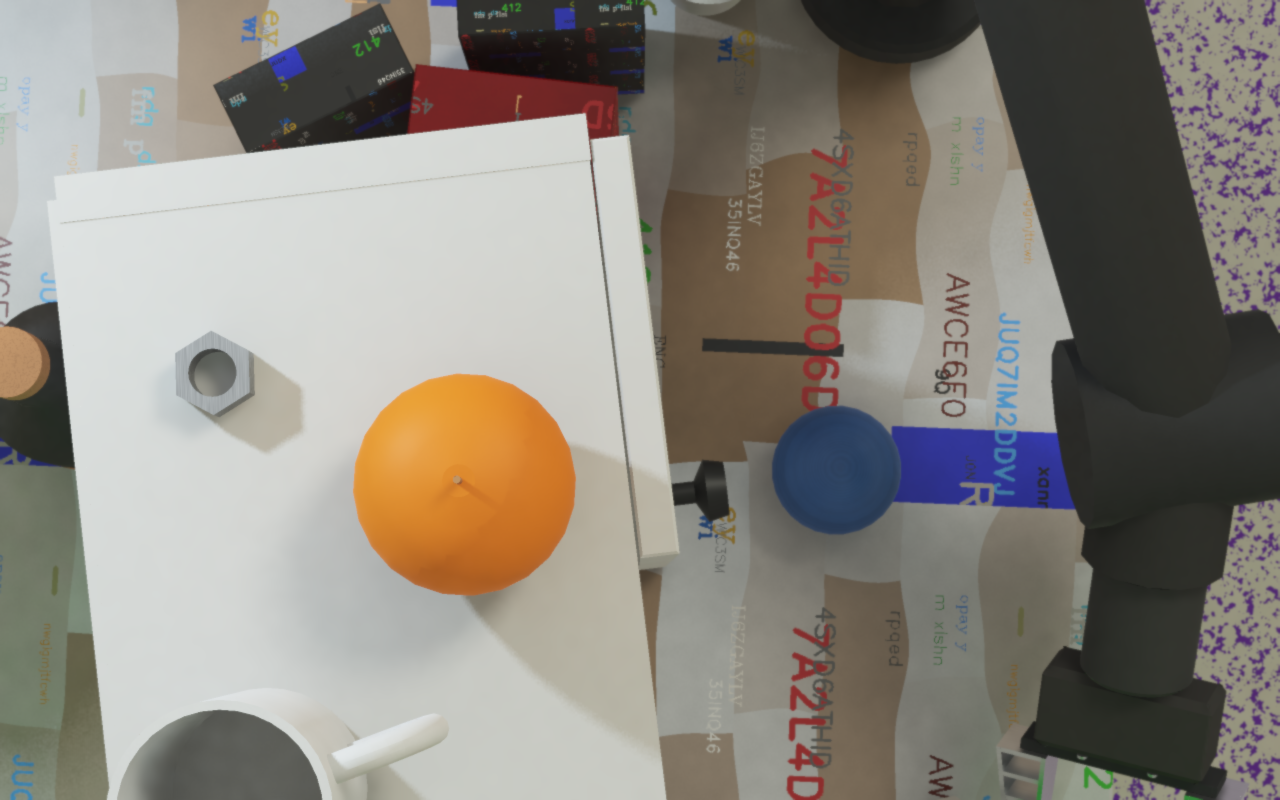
Does the ball measure wider than 0.03 metres across? Answer yes or no.

Yes

Estimate the nut's real width, not how big it looks in the image. Answer in m. Number only.

0.03

which one closer to camera, the ball or the nut?

nut

